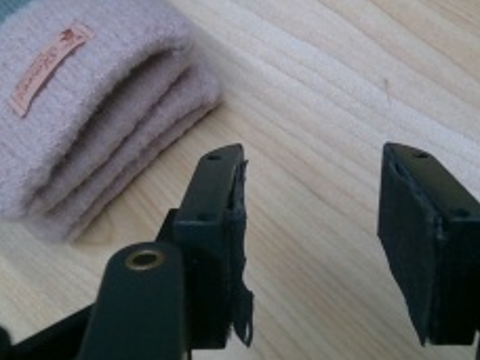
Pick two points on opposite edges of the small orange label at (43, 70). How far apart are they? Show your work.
Real size ≈ 3.1 cm
Edges: (13, 107), (82, 25)
Size in the image = √((82 − 13)² + (107 − 25)²) = 107 px
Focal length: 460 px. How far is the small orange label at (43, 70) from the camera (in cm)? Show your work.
Depth = focal length × real size ÷ size in the image = 460 × 3.1 ÷ 107 = 13.3 cm
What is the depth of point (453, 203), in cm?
7.3
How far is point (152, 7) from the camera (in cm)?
14.1
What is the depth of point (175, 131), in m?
0.158
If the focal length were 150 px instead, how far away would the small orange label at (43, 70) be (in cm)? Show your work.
Depth = focal length × real size ÷ size in the image = 150 × 3.1 ÷ 107 = 4.3 cm
